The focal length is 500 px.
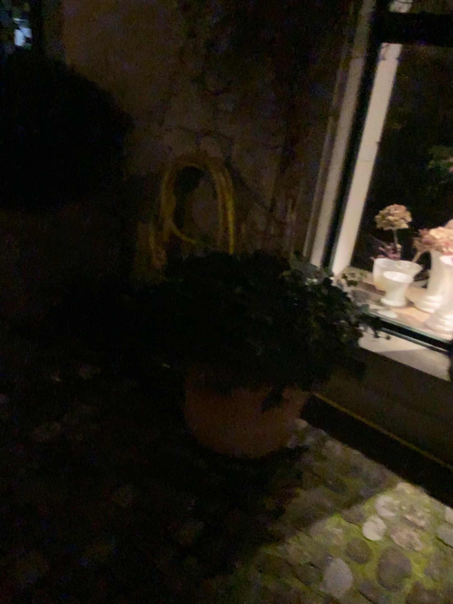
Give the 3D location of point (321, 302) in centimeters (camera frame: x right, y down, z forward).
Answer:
(33, 2, 172)

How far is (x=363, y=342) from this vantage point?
1998 millimetres

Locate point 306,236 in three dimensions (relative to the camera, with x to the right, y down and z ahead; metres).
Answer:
(0.34, -0.25, 2.08)

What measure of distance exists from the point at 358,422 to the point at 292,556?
0.73m

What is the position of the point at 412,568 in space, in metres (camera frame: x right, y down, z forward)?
(0.57, 0.83, 1.50)

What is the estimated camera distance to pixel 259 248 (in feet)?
6.97

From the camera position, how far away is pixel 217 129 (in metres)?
2.03

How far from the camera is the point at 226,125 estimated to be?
6.56 feet

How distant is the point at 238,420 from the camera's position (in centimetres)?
168

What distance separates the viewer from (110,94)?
241 cm

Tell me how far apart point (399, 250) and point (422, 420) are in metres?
0.88

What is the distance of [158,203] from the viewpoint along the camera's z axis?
2412 millimetres

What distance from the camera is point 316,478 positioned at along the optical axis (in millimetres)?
1761

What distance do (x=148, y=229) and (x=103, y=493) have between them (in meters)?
1.33

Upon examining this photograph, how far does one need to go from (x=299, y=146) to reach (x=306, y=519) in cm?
135

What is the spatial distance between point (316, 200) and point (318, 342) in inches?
27.3

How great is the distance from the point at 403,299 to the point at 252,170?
39.5 inches

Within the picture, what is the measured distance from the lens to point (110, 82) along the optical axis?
7.99 feet
